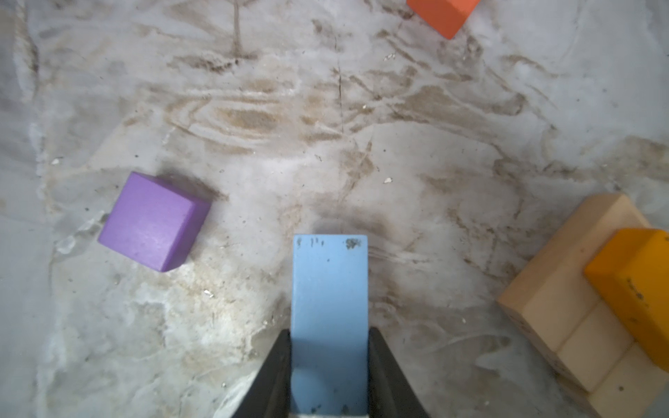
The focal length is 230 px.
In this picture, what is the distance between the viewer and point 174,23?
11.3 centimetres

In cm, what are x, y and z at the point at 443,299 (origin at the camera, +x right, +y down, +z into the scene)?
(5.7, 4.3, 11.8)

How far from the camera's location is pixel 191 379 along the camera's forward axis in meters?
0.109

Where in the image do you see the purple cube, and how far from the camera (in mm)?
(155, 220), 96 mm

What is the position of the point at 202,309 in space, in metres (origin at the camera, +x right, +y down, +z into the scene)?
(-0.059, 0.045, 0.110)

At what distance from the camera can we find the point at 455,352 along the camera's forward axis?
0.118 m

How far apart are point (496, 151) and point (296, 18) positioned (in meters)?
0.120

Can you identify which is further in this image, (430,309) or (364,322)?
(430,309)

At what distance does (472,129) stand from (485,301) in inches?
3.28

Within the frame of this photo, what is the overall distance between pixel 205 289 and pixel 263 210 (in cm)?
4.4

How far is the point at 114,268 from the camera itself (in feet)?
0.354

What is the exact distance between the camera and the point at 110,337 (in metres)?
0.107

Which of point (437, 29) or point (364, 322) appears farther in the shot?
point (437, 29)

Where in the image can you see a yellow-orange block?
(637,289)

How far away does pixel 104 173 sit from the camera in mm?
109

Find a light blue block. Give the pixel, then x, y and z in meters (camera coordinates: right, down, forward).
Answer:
(329,307), at (0.000, 0.034, 0.086)

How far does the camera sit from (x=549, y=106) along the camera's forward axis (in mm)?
126

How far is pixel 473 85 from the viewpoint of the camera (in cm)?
12.3

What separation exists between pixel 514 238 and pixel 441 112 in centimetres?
7.2

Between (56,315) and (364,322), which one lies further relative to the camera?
(56,315)
